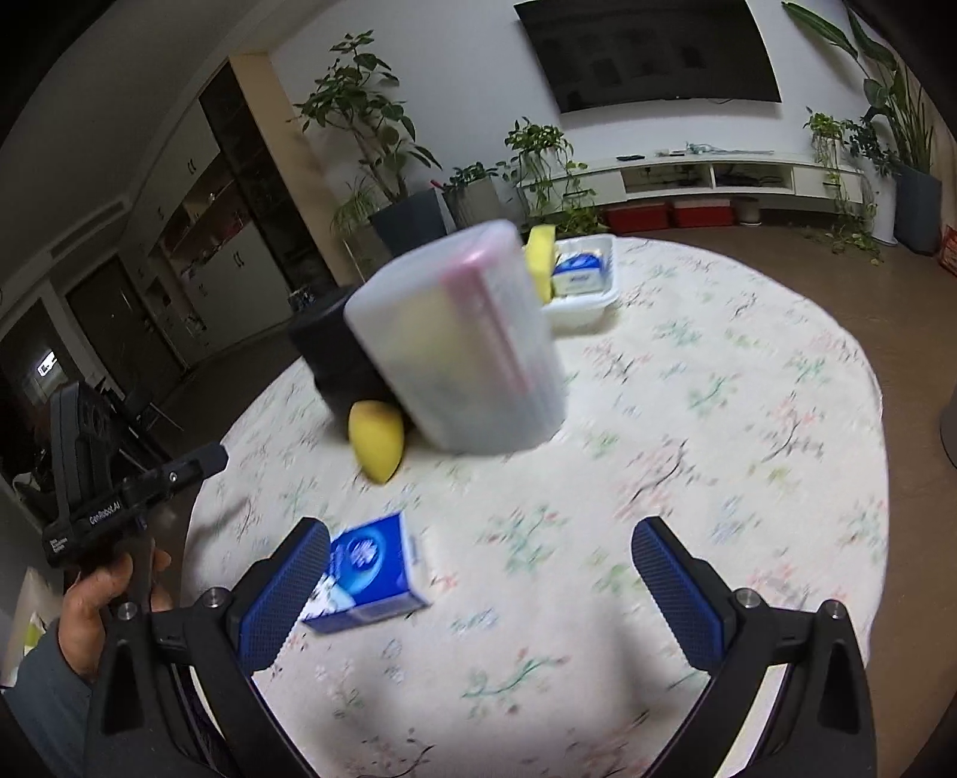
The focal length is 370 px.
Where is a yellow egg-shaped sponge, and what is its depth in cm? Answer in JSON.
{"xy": [375, 441], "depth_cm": 24.3}
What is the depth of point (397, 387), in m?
0.23
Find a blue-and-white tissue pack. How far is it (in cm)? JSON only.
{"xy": [365, 575], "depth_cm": 16.9}
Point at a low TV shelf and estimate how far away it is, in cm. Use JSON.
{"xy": [718, 174], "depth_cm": 131.5}
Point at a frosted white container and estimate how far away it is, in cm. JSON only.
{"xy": [461, 348], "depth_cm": 18.9}
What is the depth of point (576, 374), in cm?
26.7
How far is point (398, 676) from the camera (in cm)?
14.4
